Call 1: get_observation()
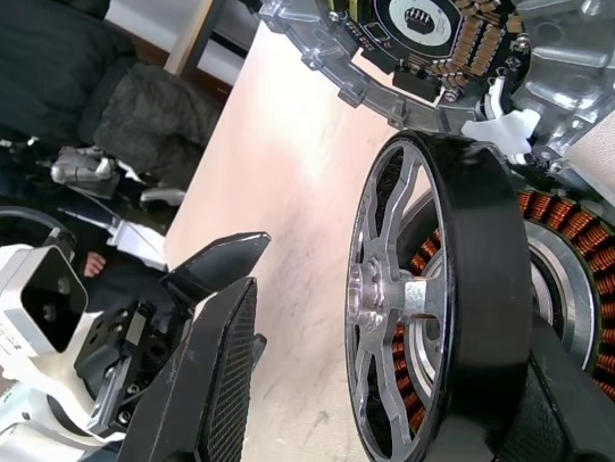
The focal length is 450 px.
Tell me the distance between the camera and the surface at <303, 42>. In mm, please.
122

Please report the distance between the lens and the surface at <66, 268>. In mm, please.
204

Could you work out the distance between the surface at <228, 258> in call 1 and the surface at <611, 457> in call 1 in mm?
213

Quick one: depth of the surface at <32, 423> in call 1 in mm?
219

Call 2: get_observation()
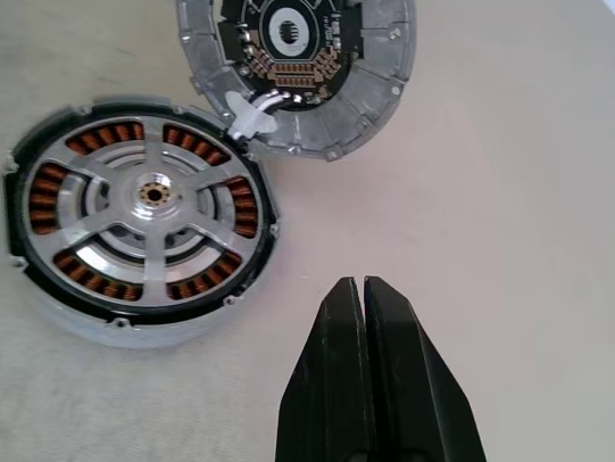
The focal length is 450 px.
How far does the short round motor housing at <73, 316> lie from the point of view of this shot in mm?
126

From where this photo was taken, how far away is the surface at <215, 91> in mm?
165

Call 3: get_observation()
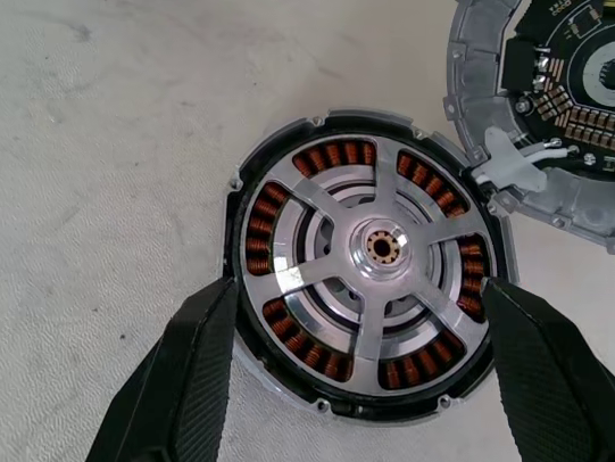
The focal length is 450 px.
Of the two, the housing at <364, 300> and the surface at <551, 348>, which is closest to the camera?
surface at <551, 348>

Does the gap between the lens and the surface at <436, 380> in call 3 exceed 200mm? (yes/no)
no

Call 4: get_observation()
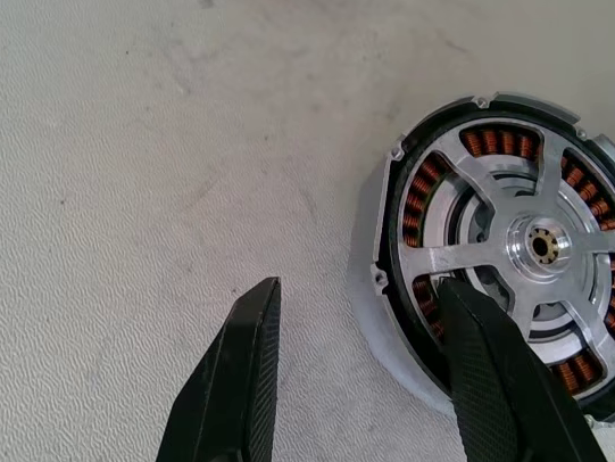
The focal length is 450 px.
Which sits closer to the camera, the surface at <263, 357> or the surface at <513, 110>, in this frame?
surface at <263, 357>

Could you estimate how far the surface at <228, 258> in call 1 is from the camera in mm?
252

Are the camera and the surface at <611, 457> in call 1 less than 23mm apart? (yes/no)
no

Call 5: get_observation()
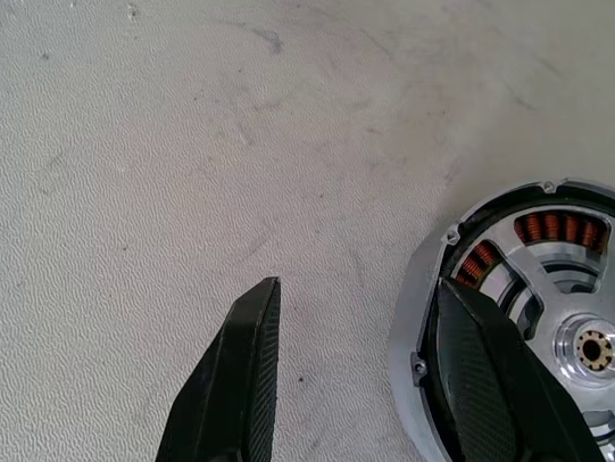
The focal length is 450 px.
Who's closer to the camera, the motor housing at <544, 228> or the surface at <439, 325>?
surface at <439, 325>

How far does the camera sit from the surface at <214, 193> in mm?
142

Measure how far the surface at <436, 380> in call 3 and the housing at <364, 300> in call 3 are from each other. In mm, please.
29

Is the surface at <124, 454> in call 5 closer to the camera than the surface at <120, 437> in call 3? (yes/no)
no

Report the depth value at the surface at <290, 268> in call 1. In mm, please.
306

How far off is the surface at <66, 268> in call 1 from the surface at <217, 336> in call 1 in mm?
160

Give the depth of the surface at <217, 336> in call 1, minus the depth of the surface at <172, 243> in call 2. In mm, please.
-74

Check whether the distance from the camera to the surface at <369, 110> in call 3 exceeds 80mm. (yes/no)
yes

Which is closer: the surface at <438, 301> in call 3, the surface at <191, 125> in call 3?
surface at <438, 301> in call 3

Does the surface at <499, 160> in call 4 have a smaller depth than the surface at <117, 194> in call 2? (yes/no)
yes

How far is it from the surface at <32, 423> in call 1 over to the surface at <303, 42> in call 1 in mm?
221

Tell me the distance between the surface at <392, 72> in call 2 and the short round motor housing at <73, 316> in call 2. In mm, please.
121

